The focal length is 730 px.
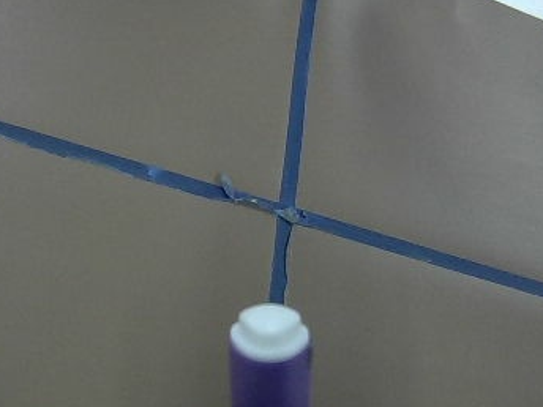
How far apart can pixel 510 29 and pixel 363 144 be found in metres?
0.194

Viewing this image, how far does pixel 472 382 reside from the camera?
416 mm

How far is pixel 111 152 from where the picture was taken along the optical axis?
37.9cm

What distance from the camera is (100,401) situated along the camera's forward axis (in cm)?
32.4

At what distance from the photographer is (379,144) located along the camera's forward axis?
1.519 ft

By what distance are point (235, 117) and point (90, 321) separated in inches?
5.93

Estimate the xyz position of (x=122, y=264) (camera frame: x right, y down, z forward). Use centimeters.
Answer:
(-7.3, 3.0, 35.6)

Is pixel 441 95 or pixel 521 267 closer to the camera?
pixel 521 267

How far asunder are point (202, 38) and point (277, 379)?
12.98 inches

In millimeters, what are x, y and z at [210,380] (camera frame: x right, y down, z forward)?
(-29, 85, 350)

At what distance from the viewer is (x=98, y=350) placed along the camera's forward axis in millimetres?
333

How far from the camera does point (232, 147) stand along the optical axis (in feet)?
1.360

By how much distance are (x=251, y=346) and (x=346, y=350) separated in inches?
10.22

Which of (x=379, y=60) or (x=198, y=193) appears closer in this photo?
(x=198, y=193)

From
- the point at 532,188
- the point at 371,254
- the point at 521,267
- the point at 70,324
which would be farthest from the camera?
the point at 532,188

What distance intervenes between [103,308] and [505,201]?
27.8 cm

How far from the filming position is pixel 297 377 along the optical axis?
14.1 cm

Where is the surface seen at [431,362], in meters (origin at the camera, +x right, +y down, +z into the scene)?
(0.087, 0.087, 0.411)

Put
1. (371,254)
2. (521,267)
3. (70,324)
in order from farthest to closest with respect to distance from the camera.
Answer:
1. (521,267)
2. (371,254)
3. (70,324)

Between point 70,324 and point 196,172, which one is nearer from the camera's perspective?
point 70,324

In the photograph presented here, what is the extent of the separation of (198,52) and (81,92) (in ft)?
0.263

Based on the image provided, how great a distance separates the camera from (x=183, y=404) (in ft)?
1.114

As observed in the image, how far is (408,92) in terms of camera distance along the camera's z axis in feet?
1.622
